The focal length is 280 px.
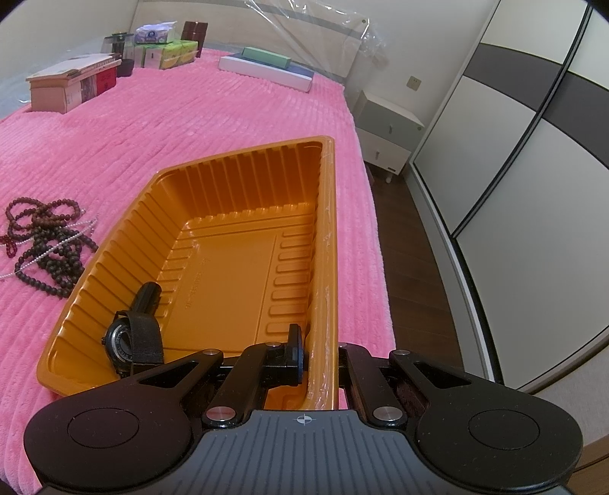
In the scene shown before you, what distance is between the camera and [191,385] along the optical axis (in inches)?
2.59

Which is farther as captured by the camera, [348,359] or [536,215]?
[536,215]

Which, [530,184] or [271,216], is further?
[530,184]

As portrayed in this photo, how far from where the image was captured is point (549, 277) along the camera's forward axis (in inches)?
28.23

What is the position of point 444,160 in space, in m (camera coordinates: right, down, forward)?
(0.849, -0.626, 1.503)

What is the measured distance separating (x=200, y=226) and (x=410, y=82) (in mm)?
1902

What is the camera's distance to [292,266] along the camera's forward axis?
233 mm

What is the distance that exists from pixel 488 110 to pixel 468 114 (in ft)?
0.628

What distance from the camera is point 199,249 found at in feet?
0.886

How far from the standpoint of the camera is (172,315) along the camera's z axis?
0.218 m

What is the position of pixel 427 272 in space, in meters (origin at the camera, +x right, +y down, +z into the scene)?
(0.603, 0.044, 1.313)

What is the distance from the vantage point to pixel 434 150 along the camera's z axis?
5.362 feet

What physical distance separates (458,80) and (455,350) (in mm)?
1673

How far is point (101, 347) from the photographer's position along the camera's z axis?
173 mm

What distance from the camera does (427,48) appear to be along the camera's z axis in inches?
52.33

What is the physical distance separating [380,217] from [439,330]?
0.680 meters

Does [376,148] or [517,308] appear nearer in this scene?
[517,308]

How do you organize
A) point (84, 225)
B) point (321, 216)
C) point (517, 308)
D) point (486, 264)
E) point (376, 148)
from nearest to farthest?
1. point (321, 216)
2. point (84, 225)
3. point (517, 308)
4. point (486, 264)
5. point (376, 148)

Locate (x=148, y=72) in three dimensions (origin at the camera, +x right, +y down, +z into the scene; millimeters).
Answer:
(-502, -613, 656)

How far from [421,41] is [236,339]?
200.6cm

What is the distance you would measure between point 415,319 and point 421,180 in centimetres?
104.1

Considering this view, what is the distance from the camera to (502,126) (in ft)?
3.338

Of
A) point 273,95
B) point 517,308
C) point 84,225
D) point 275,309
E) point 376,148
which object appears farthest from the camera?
point 376,148
